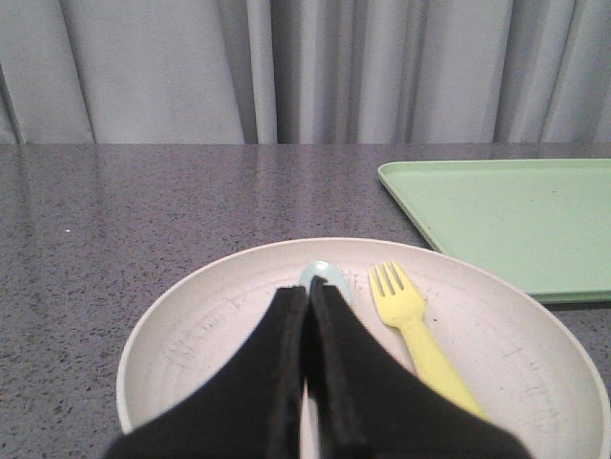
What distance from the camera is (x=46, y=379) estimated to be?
0.221 meters

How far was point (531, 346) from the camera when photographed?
0.739 ft

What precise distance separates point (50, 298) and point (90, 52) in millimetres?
402

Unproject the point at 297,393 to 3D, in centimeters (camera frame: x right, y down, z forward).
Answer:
(-0.2, 3.2, 8.1)

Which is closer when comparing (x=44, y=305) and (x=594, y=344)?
(x=594, y=344)

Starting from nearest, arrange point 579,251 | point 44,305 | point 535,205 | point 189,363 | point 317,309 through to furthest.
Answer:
point 317,309, point 189,363, point 44,305, point 579,251, point 535,205

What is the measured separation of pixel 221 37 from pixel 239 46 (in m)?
0.026

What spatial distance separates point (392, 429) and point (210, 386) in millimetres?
29

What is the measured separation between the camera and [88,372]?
22.6cm

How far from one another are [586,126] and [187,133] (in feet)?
1.864

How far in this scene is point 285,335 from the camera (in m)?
0.092

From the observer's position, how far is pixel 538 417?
197mm

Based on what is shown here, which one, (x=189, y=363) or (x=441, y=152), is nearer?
(x=189, y=363)

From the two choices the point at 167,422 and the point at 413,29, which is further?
the point at 413,29

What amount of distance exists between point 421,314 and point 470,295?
0.103ft

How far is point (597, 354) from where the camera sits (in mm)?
247

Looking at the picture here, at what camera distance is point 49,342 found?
24.6 centimetres

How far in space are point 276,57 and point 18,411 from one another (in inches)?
20.19

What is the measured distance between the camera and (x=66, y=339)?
24.8 cm

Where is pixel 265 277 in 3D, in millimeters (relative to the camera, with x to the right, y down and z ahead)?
(-25, 43, 289)

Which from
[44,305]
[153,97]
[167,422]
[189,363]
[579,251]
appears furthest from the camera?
[153,97]

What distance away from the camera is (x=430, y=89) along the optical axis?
2.108 ft

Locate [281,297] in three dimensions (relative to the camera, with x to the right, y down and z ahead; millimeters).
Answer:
(-6, 21, 111)
